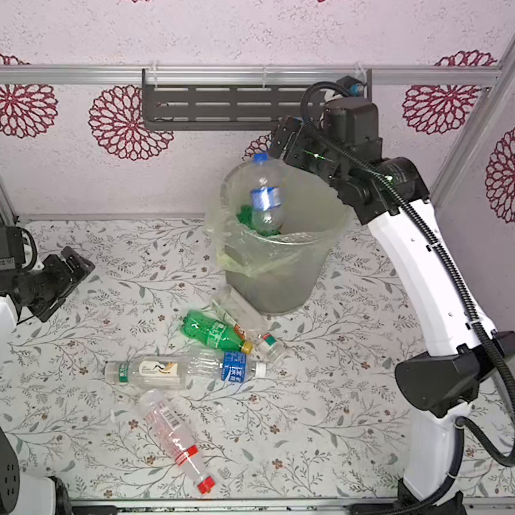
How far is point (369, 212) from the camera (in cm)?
54.2
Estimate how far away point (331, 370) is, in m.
0.94
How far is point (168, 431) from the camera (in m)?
0.81
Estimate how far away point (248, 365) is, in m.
0.89
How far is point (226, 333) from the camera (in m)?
0.95
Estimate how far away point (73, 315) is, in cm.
103.5
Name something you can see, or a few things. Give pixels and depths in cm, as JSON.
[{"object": "clear bottle red cap", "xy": [176, 435], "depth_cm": 80.8}]
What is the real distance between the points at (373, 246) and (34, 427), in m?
0.92
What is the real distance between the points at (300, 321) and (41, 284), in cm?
59.0
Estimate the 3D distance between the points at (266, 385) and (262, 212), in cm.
36.0
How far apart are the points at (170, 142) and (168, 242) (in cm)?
26.0
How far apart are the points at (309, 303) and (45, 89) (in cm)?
78.1
